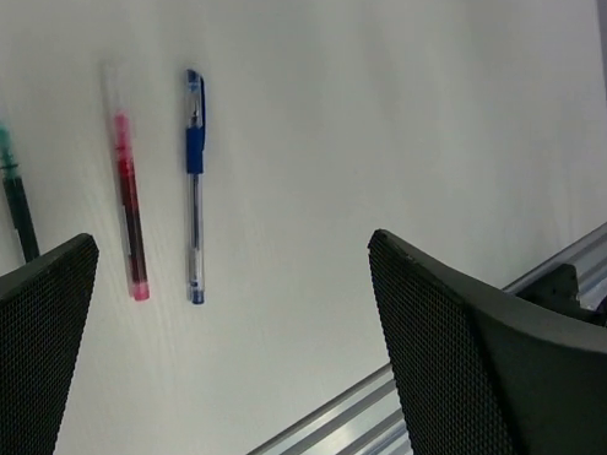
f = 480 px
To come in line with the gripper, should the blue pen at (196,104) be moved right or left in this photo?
right
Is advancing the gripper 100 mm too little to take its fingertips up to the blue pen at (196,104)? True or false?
true
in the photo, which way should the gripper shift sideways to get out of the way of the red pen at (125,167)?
right
